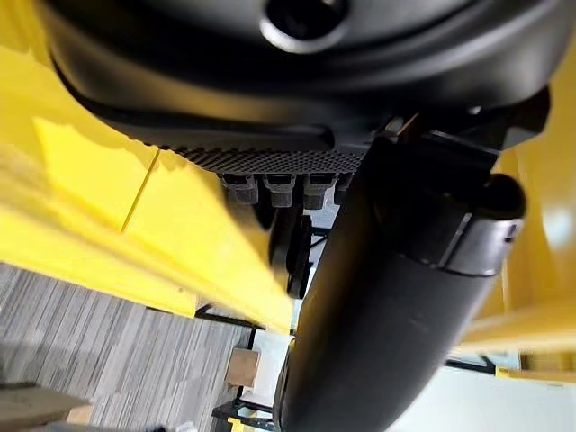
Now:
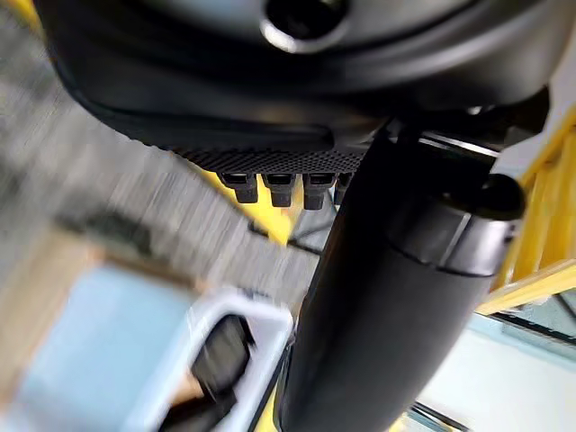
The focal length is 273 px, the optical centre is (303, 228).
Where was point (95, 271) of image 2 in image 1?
out of view
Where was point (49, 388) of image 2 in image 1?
out of view
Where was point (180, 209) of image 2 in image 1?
[42, 314]
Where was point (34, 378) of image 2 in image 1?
out of view
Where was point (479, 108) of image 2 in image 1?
on the gripper
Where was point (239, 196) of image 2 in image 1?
on the gripper
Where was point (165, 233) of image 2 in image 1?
[24, 350]
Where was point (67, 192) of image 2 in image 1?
out of view
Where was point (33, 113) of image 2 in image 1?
out of view
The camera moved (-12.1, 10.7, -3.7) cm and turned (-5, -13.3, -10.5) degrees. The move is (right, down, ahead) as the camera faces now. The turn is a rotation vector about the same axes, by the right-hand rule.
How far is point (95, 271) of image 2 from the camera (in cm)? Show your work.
Match in image 1: out of view, so can't triangulate
Depth by eye ~ 54.7 cm
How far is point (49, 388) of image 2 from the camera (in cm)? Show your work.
Match in image 1: out of view, so can't triangulate
Depth by eye ~ 46.4 cm
